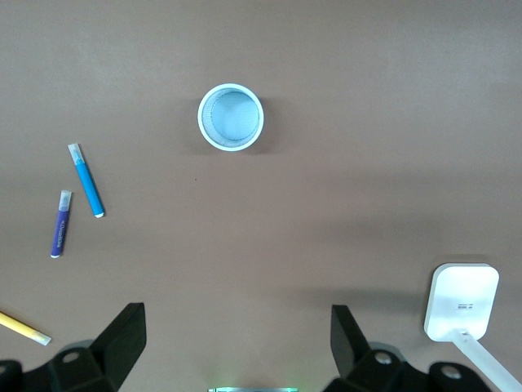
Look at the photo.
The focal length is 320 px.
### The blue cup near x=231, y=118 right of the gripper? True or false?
False

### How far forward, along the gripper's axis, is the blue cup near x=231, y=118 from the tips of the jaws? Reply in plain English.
The blue cup near x=231, y=118 is 14.7 inches ahead.

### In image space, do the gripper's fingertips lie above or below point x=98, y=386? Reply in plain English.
In the image, the gripper's fingertips are above point x=98, y=386.

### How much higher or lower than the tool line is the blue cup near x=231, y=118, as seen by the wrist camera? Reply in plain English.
Around 5.8 inches up, I think.

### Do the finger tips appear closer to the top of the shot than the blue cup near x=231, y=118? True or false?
False.

